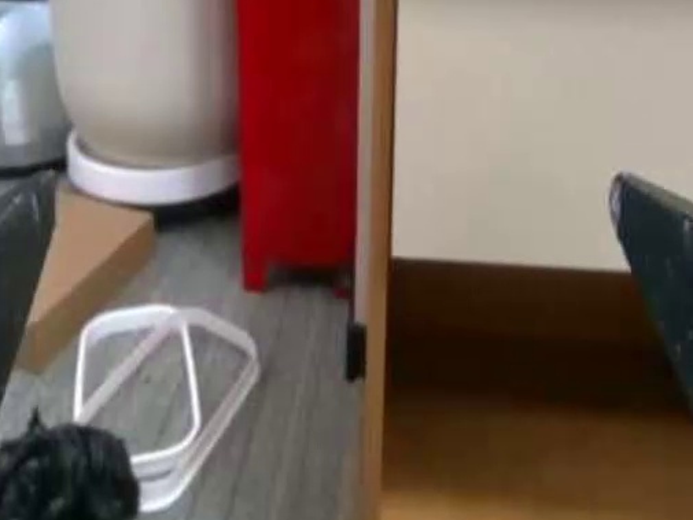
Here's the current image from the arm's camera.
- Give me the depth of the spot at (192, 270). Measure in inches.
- Around 40.0 inches
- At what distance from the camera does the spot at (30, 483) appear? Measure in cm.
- Around 57.2 centimeters
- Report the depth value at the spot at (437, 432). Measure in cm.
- Around 66.9 centimeters
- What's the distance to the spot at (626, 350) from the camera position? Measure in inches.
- Around 30.7 inches
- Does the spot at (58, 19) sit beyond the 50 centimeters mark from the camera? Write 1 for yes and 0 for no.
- 1
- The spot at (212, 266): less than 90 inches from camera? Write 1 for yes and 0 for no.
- 1
